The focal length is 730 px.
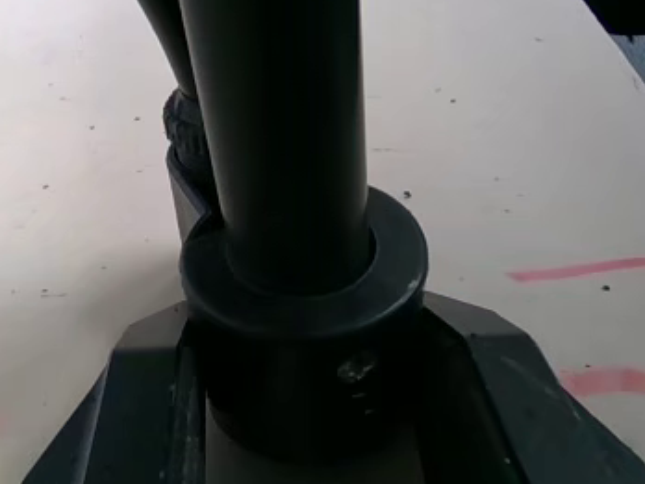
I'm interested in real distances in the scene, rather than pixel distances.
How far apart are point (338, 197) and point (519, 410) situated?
0.085ft

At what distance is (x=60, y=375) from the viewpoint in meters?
0.106

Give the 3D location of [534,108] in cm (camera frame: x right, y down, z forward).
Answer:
(4.1, -2.6, 14.9)

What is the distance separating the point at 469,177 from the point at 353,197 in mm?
65

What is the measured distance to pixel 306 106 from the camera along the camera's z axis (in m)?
0.065

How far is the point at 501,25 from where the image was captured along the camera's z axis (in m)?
0.171

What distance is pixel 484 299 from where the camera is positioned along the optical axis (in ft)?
0.378

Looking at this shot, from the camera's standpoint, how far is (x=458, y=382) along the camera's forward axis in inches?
2.97

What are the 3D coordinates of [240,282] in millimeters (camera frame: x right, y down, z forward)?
(-9, 5, 80)

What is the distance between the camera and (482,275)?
11.9 centimetres

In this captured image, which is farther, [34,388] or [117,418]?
[34,388]

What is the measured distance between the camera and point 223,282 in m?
0.081

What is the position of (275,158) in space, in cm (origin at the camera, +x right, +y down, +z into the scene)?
(-0.4, -0.8, 6.8)

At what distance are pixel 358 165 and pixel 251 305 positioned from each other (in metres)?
0.019

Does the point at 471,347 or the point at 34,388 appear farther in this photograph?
the point at 34,388

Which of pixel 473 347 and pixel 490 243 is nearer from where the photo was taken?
pixel 473 347

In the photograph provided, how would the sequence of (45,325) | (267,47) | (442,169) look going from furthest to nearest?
(442,169)
(45,325)
(267,47)

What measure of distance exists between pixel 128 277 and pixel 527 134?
79mm

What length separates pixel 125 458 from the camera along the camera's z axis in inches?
2.46

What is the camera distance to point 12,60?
0.554 ft

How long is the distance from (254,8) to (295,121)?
0.036 feet

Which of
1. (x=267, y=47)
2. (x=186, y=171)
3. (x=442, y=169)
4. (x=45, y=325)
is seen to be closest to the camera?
(x=267, y=47)

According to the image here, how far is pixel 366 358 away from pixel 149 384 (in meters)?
0.023
